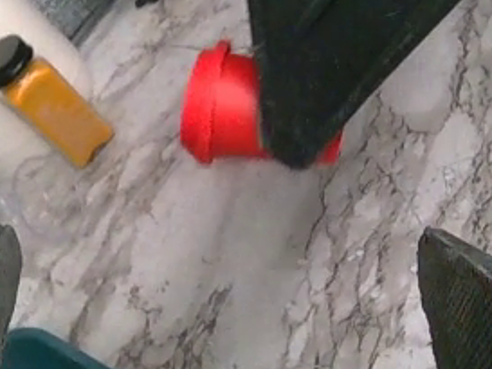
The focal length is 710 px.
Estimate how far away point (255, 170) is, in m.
0.452
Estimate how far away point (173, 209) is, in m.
0.468
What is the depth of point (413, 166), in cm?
39.1
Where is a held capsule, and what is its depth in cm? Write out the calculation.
Pixel: (220, 105)
Edge pixels: (208, 50), (226, 156)
Size in pixels = sqrt((226 - 208)^2 + (156 - 50)^2) = 108 px
Actual size ≈ 2.9 cm
Distance from the camera = focal length * actual size / size in pixels = 710 * 2.9 / 108 = 19.1 cm
